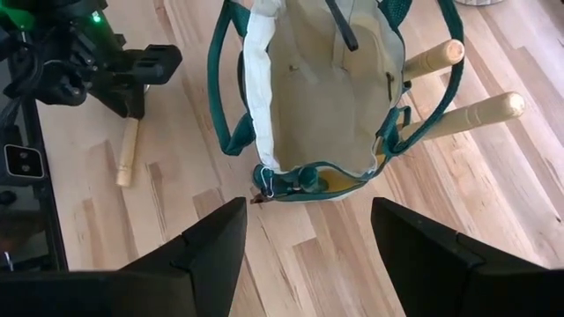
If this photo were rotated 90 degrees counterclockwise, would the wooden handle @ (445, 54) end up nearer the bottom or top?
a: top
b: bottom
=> a: top
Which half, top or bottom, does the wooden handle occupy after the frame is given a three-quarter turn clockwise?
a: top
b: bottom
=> a: top
